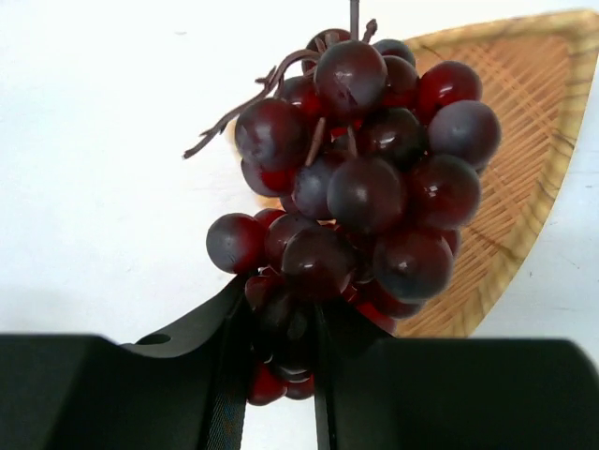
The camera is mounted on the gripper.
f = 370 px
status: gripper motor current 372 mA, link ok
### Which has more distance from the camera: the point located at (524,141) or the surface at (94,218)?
the surface at (94,218)

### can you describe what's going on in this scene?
a black gripper is reaching in from the bottom edge around a bunch of dark red grapes with brown stems. part of a woven tan basket shows behind the grapes on the right, and everything is over a plain white surface.

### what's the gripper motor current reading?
372 mA

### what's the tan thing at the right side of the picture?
a woven basket or tray

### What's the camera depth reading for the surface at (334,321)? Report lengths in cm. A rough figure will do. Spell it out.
nine centimetres

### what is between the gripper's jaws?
part of the bunch of grapes

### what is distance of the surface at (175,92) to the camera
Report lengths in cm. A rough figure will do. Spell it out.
thirty-three centimetres

